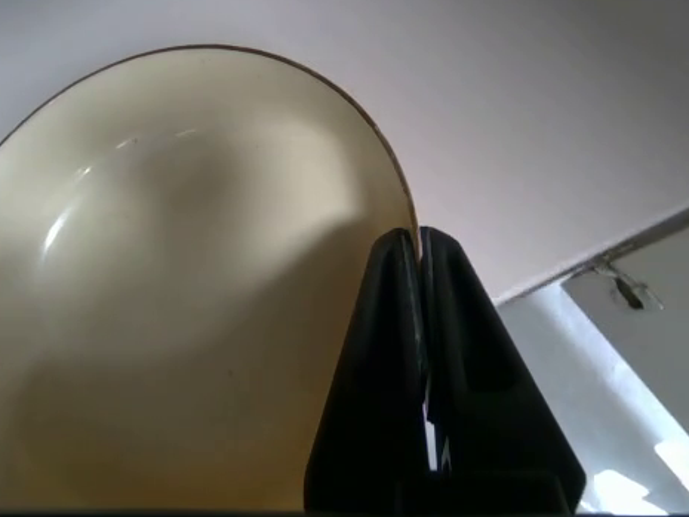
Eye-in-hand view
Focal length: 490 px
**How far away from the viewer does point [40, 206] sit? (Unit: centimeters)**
18.4 centimeters

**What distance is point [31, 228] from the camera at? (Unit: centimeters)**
18.3 centimeters

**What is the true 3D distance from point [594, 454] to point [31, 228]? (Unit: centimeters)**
50.0 centimeters

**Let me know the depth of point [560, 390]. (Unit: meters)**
0.478 meters

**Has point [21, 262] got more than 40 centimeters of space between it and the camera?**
no

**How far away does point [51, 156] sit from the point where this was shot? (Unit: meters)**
0.182 meters

